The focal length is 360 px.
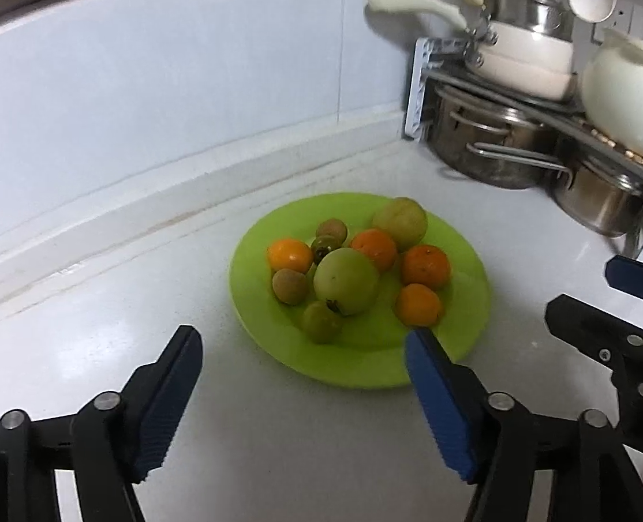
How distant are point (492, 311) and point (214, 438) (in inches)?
9.72

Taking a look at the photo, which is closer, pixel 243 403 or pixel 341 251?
pixel 243 403

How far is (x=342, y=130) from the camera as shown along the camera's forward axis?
0.450 m

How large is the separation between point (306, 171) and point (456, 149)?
210mm

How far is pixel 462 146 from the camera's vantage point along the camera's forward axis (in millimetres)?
437

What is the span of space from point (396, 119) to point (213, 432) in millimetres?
483

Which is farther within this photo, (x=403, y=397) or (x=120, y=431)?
(x=403, y=397)

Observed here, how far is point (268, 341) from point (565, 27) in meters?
0.518

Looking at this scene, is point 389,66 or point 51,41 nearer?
point 51,41

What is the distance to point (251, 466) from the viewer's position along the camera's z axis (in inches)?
7.58

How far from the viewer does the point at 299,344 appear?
0.245 metres

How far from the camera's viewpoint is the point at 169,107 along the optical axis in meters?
0.302

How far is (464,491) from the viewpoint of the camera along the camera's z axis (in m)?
0.179

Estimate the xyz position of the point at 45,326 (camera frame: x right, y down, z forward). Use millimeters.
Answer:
(-249, 65, 249)

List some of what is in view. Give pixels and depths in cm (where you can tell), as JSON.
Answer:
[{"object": "metal rack", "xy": [527, 104], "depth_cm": 35.3}, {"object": "lime green plate", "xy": [465, 315], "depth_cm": 26.6}, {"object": "white jar", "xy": [633, 101]}, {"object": "small green tomato", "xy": [320, 321], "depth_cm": 24.3}, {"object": "small orange", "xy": [418, 304], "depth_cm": 25.6}]

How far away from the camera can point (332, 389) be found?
0.237 metres

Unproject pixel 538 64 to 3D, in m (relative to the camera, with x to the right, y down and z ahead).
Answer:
(0.278, -0.239, 0.334)

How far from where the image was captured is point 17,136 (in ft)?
0.691
